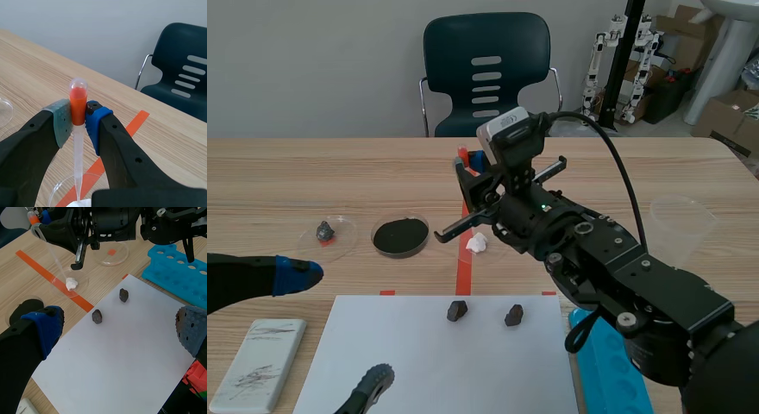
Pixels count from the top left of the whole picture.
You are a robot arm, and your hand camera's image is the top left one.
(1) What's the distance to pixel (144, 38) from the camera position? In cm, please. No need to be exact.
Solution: Around 93 cm.
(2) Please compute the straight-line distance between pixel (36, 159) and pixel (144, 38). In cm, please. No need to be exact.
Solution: Close to 97 cm.
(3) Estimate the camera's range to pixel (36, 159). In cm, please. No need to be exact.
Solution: That's 8 cm.
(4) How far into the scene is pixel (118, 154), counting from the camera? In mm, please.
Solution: It's about 67 mm away.
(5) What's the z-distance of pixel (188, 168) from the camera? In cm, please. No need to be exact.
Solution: I'd estimate 27 cm.
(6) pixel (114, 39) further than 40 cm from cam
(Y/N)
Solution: Y.
